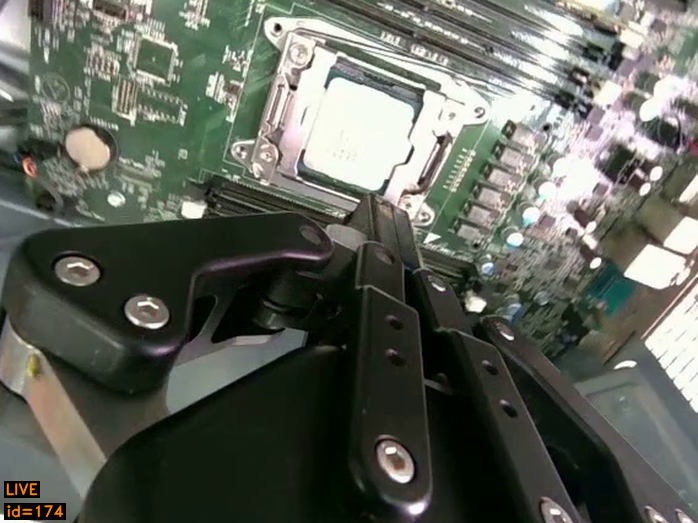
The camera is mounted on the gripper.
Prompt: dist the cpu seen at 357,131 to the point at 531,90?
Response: about 0.078 metres

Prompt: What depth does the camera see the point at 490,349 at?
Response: about 0.103 metres

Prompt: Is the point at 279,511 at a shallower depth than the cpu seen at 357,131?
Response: yes

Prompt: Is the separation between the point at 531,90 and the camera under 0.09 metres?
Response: no

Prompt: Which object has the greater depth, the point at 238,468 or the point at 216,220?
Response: the point at 216,220

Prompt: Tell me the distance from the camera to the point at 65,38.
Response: about 0.203 metres

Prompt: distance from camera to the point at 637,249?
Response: about 0.226 metres

